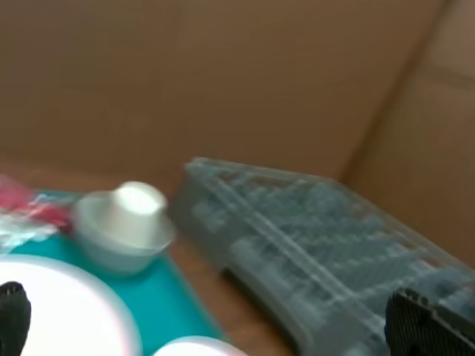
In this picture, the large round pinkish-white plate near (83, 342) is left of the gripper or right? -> Left
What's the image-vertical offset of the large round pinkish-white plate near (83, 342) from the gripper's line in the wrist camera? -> Down: 0.208 meters
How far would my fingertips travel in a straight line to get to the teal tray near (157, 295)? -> 0.353 meters
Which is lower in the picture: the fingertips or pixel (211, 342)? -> Pixel (211, 342)
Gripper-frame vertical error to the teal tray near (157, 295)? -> Down: 0.243 meters
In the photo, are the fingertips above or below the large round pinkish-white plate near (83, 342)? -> Above
